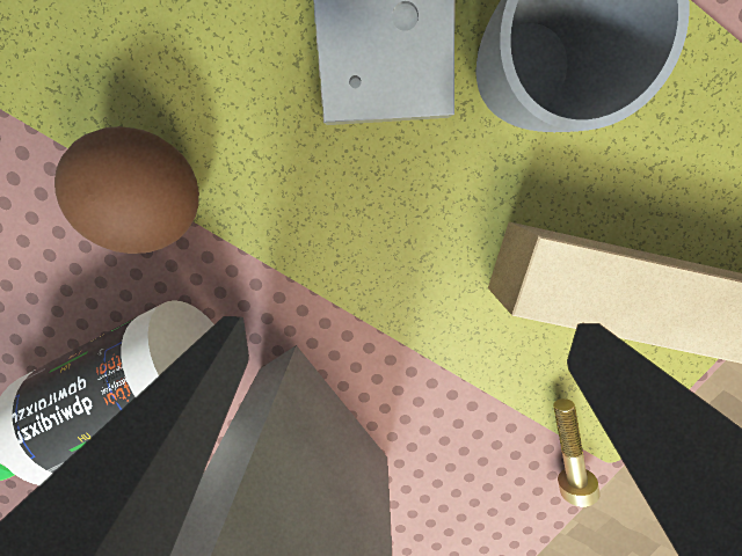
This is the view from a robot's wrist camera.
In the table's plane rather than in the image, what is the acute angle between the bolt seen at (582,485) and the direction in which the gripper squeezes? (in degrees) 73
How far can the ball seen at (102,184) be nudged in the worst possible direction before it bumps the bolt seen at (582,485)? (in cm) 22.3
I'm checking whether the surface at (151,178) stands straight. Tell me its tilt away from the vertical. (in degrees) 41
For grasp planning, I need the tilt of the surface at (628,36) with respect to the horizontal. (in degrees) 86
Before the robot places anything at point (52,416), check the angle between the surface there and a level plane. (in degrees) 21
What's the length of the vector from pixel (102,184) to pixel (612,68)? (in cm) 21.1
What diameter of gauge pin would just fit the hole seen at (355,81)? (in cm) 0.5
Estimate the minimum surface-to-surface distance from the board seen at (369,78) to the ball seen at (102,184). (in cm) 6.6
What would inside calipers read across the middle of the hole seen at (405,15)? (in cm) 1.1
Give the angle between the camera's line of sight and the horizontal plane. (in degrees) 73
